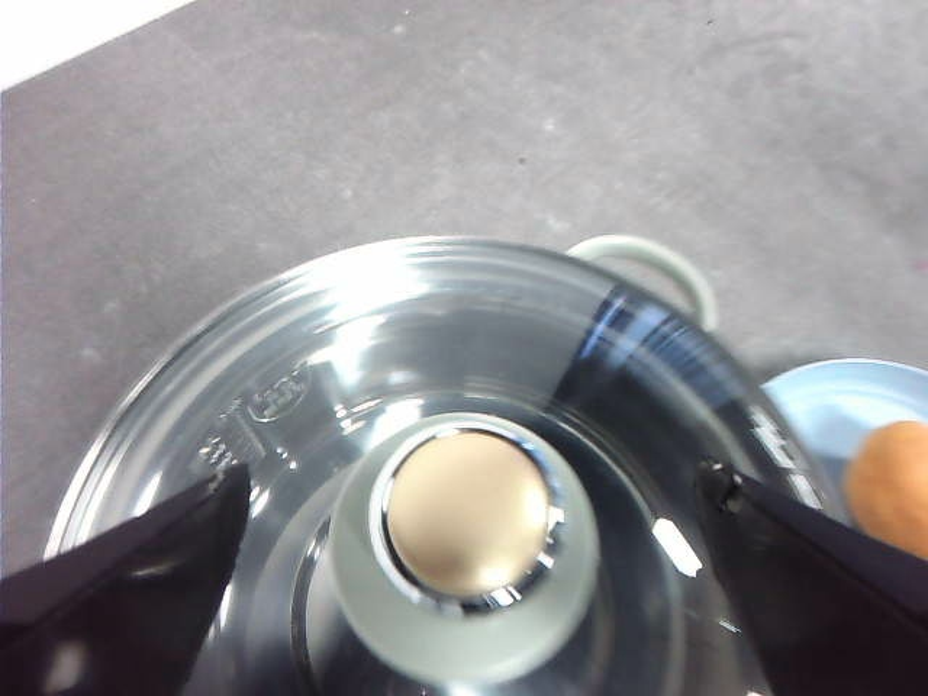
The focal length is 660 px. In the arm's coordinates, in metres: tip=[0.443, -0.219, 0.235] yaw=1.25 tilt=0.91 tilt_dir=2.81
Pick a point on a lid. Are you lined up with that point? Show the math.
Lid: at (471, 424)
Where the gripper would land if lowered vertically: (473, 519)
Error right in the picture ≈ -0.001 m
Error up in the picture ≈ 0.024 m
Picture right, in the arm's axes = (cos(yaw), sin(yaw)) = (cos(1.25), sin(1.25)) = (0.315, 0.949)
Picture up, in the arm's axes = (-sin(yaw), cos(yaw)) = (-0.949, 0.315)
Move = error right × picture right + error up × picture up = -0.001 × (0.315, 0.949) + 0.024 × (-0.949, 0.315) = (-0.023, 0.007) m
New position = tip + move = (0.443, -0.219) + (-0.023, 0.007) = (0.420, -0.212) m
Distance to move = √((-0.023)² + 0.007²) = 0.024 m
Lined up (within 0.02 m)? 0.024 ≥ 0.02, so no
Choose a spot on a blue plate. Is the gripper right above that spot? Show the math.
Blue plate: at (833, 402)
Where the gripper would land if lowered vertically: (473, 519)
Error right in the picture ≈ 0.208 m
Error up in the picture ≈ 0.126 m
Picture right, in the arm's axes = (cos(yaw), sin(yaw)) = (cos(1.25), sin(1.25)) = (0.315, 0.949)
Picture up, in the arm's axes = (-sin(yaw), cos(yaw)) = (-0.949, 0.315)
Move = error right × picture right + error up × picture up = 0.208 × (0.315, 0.949) + 0.126 × (-0.949, 0.315) = (-0.054, 0.237) m
New position = tip + move = (0.443, -0.219) + (-0.054, 0.237) = (0.389, 0.018) m
Distance to move = √((-0.054)² + 0.237²) = 0.243 m
Lined up (within 0.02 m)? 0.243 ≥ 0.02, so no
